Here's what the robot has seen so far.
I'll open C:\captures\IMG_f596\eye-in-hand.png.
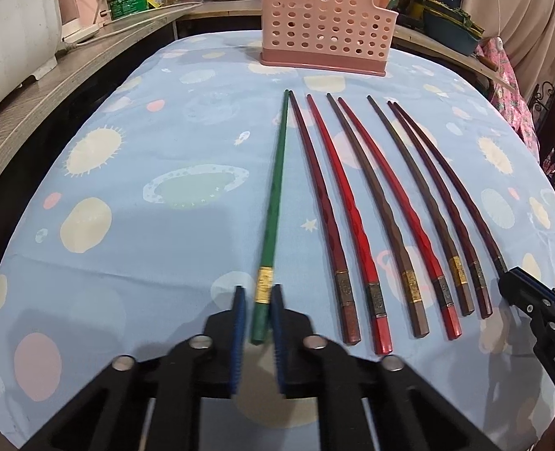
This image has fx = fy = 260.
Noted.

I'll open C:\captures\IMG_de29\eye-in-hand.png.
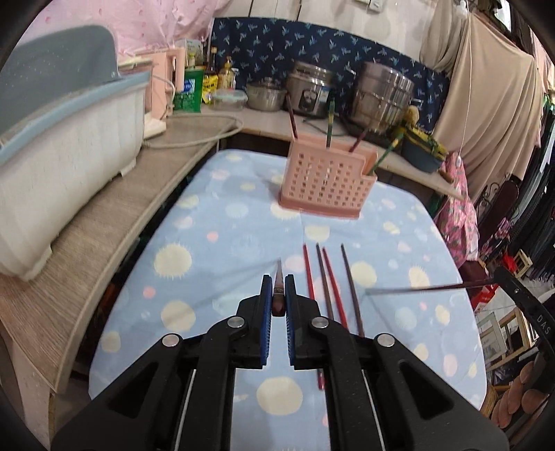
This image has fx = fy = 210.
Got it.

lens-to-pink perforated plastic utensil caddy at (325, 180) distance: 39.1 centimetres
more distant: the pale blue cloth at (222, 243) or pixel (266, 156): Pixel (266, 156)
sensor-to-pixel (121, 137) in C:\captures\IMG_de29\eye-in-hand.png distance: 25.5 centimetres
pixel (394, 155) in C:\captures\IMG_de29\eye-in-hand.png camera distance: 83.2 centimetres
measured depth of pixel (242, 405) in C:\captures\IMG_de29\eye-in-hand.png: 17.4 centimetres
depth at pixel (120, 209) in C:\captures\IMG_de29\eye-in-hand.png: 26.4 centimetres
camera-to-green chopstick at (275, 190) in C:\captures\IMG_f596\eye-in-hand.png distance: 16.6 centimetres
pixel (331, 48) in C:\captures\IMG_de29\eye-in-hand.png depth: 83.7 centimetres
